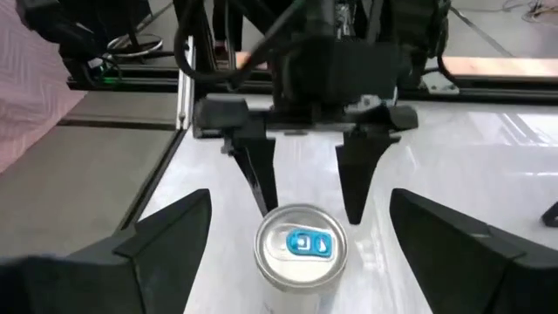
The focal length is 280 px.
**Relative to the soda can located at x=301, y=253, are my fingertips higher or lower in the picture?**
higher

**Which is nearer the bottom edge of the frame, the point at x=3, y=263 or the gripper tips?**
the point at x=3, y=263

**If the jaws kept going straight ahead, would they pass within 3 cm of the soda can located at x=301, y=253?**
no

